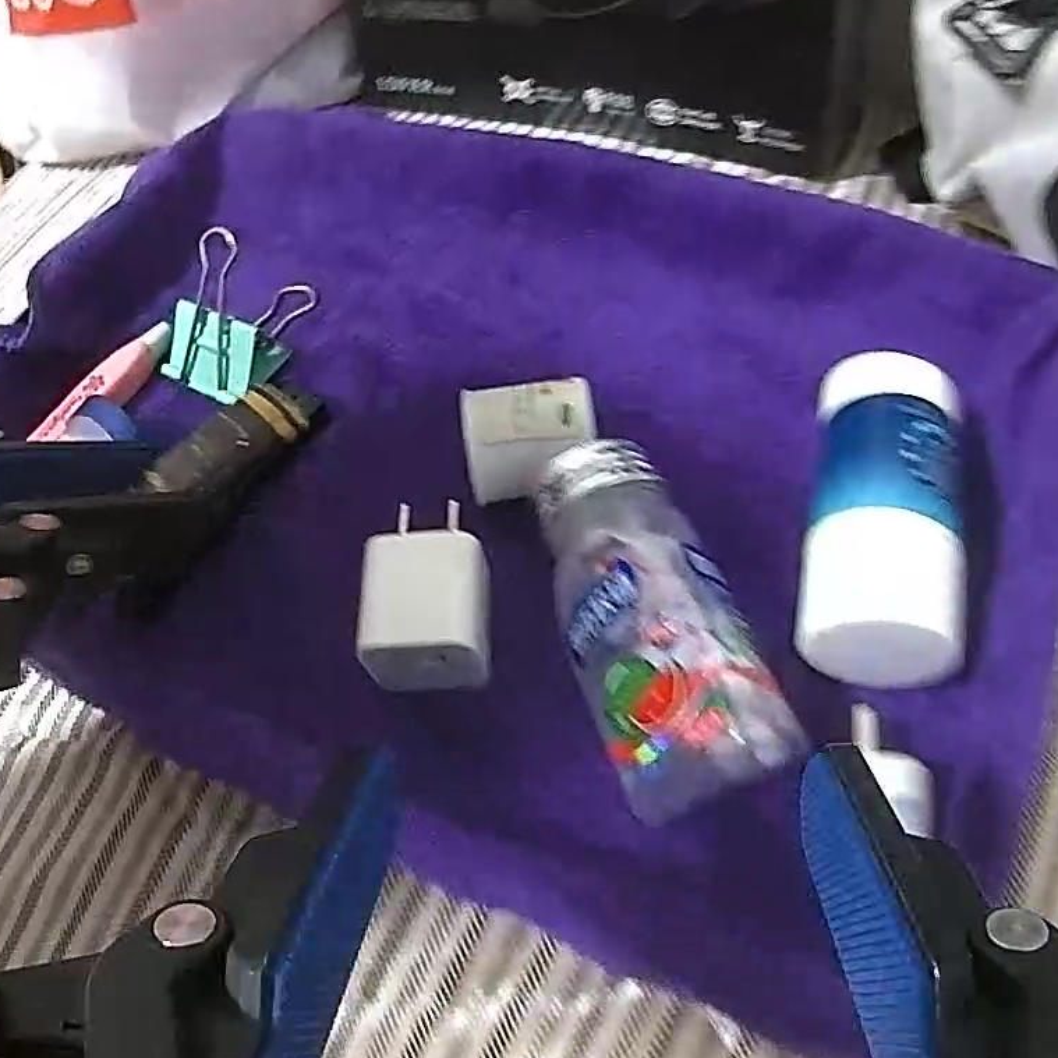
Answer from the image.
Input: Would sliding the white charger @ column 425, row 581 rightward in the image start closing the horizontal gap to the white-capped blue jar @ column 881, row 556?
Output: Yes.
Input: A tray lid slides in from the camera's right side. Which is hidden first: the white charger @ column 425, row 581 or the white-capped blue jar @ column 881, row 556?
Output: The white-capped blue jar.
